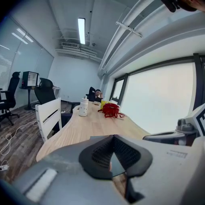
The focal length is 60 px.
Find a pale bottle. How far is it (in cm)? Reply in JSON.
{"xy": [83, 107], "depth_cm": 51.5}
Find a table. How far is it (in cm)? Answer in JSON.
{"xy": [82, 128], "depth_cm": 35.7}
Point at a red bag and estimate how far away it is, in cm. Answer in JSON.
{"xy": [110, 110], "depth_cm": 68.3}
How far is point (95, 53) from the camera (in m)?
2.520
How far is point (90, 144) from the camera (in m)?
0.069
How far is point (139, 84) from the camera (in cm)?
127.7
